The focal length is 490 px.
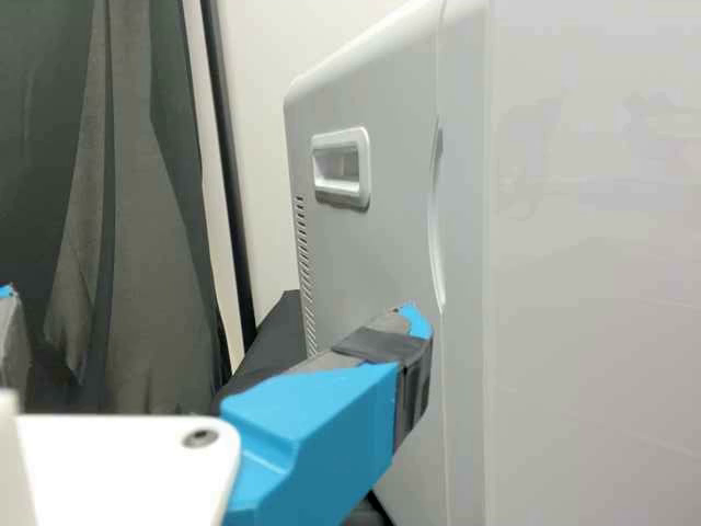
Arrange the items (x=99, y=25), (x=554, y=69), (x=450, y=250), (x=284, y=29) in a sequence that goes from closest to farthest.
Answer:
(x=554, y=69), (x=450, y=250), (x=99, y=25), (x=284, y=29)

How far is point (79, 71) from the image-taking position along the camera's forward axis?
0.872 meters

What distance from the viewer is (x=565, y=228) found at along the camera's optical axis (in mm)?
204

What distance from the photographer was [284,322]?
3.122 ft

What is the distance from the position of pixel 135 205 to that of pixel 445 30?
858mm

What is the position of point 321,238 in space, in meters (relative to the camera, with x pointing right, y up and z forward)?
(-0.024, 0.023, 0.435)

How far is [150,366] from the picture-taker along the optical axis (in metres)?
0.987

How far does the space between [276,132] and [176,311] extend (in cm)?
45.4

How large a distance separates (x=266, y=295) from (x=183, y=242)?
0.277 meters

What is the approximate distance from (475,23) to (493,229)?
3.12 inches

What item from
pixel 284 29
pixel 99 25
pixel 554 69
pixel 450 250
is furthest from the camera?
pixel 284 29

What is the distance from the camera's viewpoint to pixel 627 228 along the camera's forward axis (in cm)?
21.0

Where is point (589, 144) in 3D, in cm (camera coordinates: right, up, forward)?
(9.7, 4.8, 19.8)

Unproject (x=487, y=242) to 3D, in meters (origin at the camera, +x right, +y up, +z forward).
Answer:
(0.058, 0.009, 0.202)

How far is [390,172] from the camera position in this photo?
0.893ft

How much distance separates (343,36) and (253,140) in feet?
0.995

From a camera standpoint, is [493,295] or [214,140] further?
[214,140]

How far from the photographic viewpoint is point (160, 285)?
0.974 meters

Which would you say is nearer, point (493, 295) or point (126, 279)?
point (493, 295)

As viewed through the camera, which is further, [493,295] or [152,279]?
[152,279]

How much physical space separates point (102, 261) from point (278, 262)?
1.275ft

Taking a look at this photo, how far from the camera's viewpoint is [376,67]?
274mm

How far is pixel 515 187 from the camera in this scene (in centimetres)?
19.7
